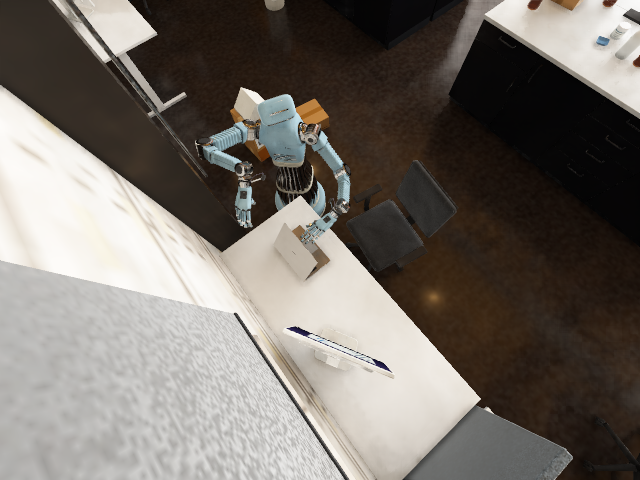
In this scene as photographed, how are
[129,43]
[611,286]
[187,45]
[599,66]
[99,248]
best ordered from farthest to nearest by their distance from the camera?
[187,45], [129,43], [611,286], [599,66], [99,248]

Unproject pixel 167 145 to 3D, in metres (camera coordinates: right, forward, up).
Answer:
(-0.639, 1.174, 0.396)

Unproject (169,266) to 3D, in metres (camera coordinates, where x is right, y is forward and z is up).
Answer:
(-0.497, 0.925, -0.087)

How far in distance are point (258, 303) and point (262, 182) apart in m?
1.529

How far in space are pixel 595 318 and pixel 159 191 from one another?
10.982 feet

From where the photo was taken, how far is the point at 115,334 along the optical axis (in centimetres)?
38.6

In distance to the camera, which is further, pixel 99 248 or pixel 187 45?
pixel 187 45

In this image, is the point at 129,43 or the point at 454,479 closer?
the point at 454,479

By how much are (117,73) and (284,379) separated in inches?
167.64

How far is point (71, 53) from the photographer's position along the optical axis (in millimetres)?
770

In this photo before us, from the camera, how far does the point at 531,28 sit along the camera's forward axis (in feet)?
7.203

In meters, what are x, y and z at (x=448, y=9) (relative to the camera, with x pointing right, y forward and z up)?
(1.652, 3.602, 2.963)

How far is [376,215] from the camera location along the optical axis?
2234mm

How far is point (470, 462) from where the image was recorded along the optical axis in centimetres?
121.2

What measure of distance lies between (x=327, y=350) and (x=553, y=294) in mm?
2292

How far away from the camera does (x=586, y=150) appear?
2.312 m

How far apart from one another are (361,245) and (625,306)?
232.1cm

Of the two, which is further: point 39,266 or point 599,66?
point 599,66

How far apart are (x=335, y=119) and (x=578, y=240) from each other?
263.8 centimetres

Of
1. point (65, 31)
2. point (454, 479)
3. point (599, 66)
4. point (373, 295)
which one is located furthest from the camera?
point (599, 66)

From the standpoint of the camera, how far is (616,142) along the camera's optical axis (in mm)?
2118

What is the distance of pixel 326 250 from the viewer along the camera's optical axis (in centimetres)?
186.9

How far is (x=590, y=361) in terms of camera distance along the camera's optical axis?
2240mm
